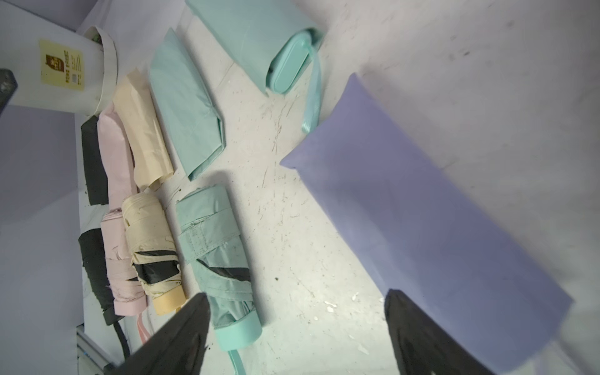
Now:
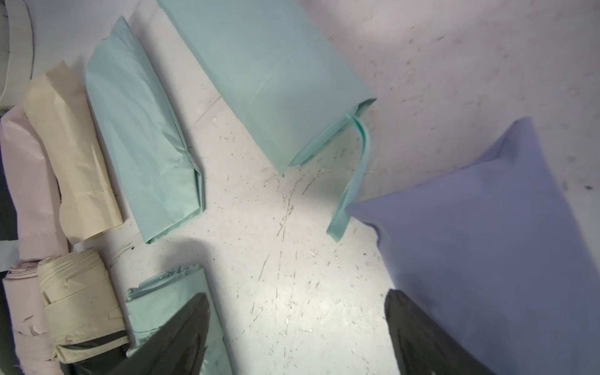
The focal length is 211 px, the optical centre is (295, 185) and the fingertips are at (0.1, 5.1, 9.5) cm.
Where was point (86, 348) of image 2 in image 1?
[152, 255]
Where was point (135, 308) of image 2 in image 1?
[181, 206]
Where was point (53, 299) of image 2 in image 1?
[131, 222]
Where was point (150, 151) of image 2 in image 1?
[189, 110]
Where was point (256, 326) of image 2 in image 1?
[262, 223]
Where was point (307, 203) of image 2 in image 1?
[290, 121]
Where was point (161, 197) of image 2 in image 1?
[196, 141]
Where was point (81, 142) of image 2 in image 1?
[147, 118]
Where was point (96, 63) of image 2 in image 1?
[155, 61]
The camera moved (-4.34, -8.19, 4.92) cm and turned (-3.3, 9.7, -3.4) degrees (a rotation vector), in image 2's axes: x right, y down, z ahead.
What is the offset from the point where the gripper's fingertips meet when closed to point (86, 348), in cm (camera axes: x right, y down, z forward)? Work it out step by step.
Match in image 1: (152, 255)
Lens distortion: small
With the camera's turn undone = (152, 255) rotated by (3.3, -9.7, 3.4) degrees = (92, 240)
Disparity in y = 240 - 348 = -108 px
Pixels from centre = 240 - 185 = 55 px
Depth = (focal length * move down - pixels from centre * move ahead) / disparity = (211 * (-8.19) - 55 * 4.92) / (-108) = (-1728.09 - 270.6) / (-108) = -1998.69 / (-108) = 18.5 cm
Right of the camera: about -18.4 cm
Down from the camera: about 13.4 cm
Offset = (right, down, depth) - fingertips = (-18.4, 13.4, 18.5) - (0.1, 5.1, 9.5) = (-18.5, 8.3, 9.0) cm
Between the fingers? no
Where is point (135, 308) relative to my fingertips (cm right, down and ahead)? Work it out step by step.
Match in image 1: (181, 206)
Lens distortion: small
With the camera's turn undone = (181, 206) rotated by (3.3, -9.7, 3.4) degrees = (129, 187)
Disparity in y = 187 - 308 = -121 px
Pixels from centre = 187 - 185 = 2 px
Depth = (focal length * move down - pixels from centre * move ahead) / disparity = (211 * (-8.19) - 2 * 4.92) / (-121) = (-1728.09 - 9.84) / (-121) = -1737.93 / (-121) = 14.4 cm
Right of the camera: about -11.0 cm
Down from the camera: about 7.8 cm
Offset = (right, down, depth) - fingertips = (-11.0, 7.8, 14.4) - (0.1, 5.1, 9.5) = (-11.1, 2.7, 4.9) cm
Between the fingers? no
